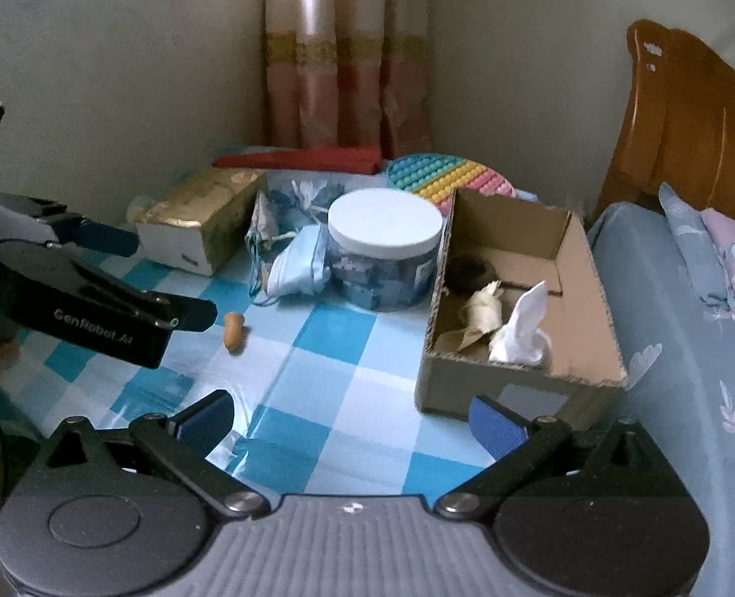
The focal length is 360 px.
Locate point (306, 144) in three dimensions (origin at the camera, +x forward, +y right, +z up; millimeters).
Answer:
(671, -118, 306)

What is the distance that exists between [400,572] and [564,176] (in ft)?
4.37

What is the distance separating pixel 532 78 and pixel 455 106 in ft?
0.93

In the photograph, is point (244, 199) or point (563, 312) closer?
point (563, 312)

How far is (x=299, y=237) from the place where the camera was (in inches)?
13.40

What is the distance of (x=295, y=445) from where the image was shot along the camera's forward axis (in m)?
0.22

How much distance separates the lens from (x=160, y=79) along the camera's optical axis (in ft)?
1.34

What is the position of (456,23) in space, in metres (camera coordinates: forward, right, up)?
(0.880, 0.287, 0.860)

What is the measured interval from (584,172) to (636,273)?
1.701 feet

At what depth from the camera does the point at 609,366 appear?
202 millimetres

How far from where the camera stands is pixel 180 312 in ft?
0.56

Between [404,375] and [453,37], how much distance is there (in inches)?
44.08

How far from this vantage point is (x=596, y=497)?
0.05 meters

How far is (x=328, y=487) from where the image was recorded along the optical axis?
0.665ft

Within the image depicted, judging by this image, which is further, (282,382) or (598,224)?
(598,224)

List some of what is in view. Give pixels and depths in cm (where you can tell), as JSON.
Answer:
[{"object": "clear jar", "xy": [384, 254]}, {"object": "dark fuzzy ball", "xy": [469, 271], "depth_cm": 33.8}, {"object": "cardboard box", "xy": [557, 289], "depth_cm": 34.3}, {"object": "white crumpled cloth", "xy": [523, 328], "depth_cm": 19.7}]

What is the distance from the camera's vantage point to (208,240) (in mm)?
322

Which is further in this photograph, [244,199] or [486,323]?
[244,199]
